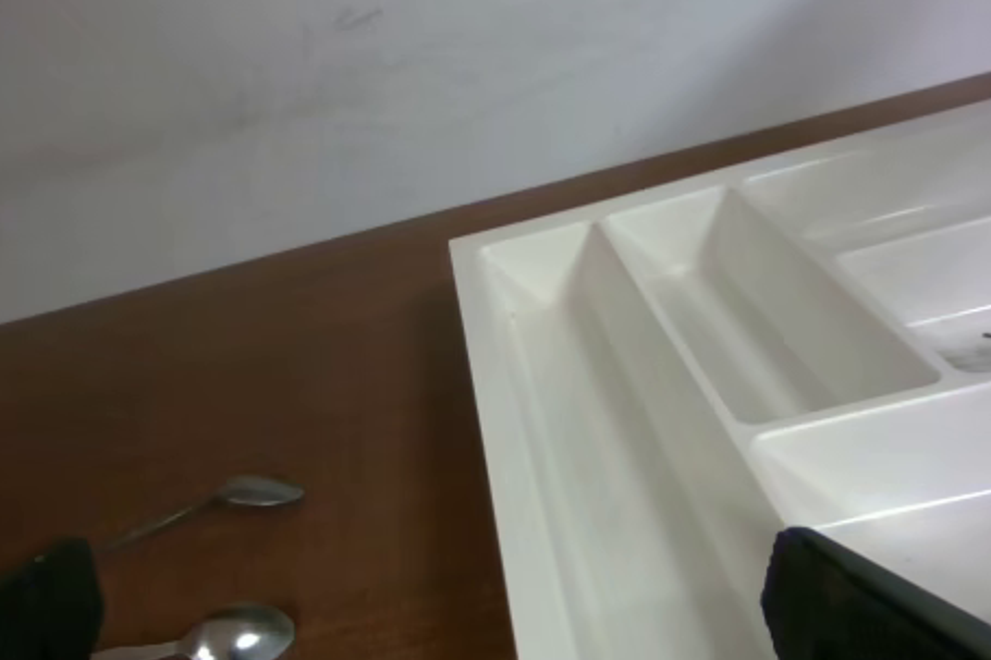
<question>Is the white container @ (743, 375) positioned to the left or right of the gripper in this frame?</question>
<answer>Right.</answer>
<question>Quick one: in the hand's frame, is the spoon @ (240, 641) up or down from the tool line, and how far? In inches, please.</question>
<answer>6.6 in down.</answer>
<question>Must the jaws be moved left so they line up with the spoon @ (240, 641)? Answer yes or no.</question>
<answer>Yes.</answer>
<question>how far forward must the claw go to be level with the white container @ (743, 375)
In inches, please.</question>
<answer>9.4 in.</answer>
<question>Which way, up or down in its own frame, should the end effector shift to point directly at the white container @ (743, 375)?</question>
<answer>Down.</answer>
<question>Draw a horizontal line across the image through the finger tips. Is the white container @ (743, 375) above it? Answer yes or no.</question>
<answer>Yes.</answer>
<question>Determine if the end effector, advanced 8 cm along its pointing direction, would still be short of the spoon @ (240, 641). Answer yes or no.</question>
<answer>Yes.</answer>
